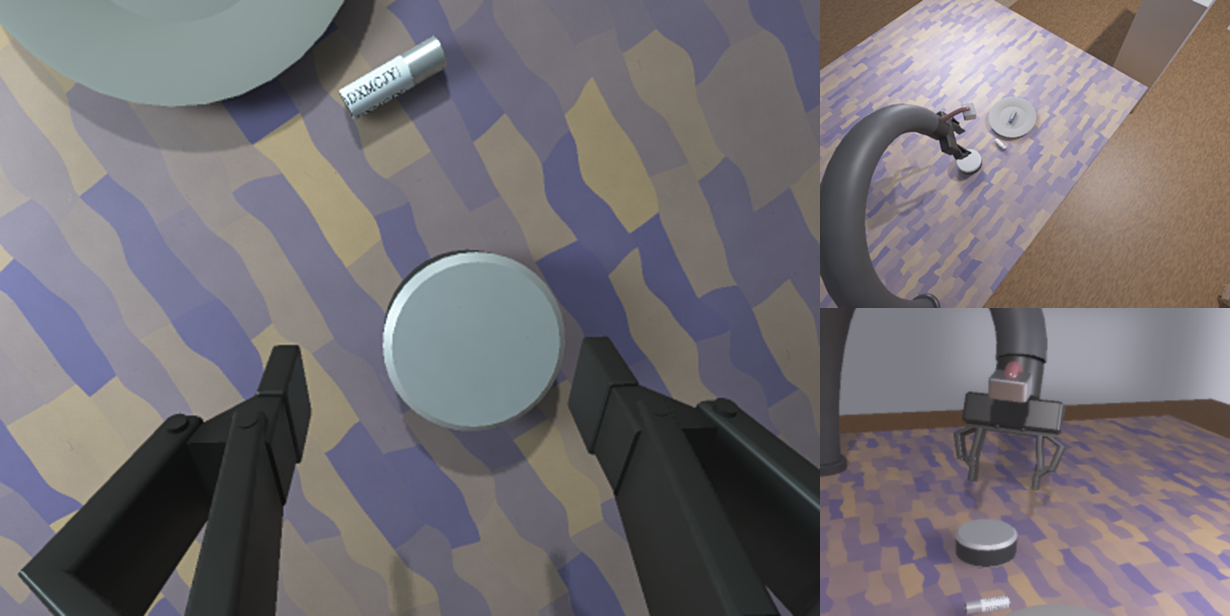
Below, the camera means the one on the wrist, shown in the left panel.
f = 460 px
Q: How far in front of the end effector tip, along its axis, is the battery? (in centimeters)
A: 13.2
Q: does the tool need to go right to center on the battery
A: No
